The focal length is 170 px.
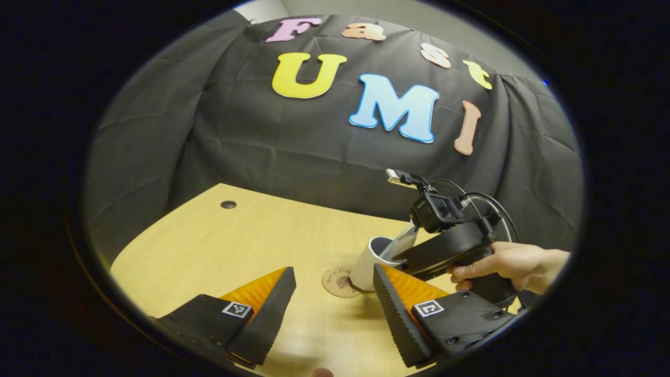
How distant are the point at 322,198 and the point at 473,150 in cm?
90.7

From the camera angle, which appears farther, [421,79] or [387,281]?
[421,79]

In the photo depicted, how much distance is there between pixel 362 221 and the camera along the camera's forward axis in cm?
62.5

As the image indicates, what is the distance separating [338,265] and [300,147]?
0.60 meters

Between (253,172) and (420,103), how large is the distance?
0.93 meters

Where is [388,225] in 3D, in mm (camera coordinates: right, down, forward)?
(220, 163, 644)

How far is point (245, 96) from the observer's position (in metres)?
0.64

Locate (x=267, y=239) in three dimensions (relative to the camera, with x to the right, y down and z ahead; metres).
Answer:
(-0.170, 0.138, 0.374)

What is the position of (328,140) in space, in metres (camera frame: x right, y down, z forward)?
(-0.029, -0.261, 0.725)

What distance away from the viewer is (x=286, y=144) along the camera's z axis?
72.8cm

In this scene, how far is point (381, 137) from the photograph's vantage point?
0.71 m

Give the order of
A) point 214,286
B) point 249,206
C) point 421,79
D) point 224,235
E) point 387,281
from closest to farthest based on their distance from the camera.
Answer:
point 387,281 < point 214,286 < point 224,235 < point 249,206 < point 421,79

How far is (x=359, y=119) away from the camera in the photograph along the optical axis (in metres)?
0.70

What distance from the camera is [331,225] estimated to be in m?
0.54

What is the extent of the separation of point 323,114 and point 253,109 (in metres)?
0.37

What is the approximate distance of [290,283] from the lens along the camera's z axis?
12.5 centimetres

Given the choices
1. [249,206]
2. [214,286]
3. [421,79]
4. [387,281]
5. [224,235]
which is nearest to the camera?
[387,281]

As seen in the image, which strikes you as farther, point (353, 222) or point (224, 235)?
point (353, 222)

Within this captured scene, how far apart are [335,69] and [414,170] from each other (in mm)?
701

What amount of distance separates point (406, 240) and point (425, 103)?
77.6 cm

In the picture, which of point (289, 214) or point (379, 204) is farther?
point (379, 204)

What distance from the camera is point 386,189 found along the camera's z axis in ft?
2.56

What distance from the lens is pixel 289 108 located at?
0.68 meters
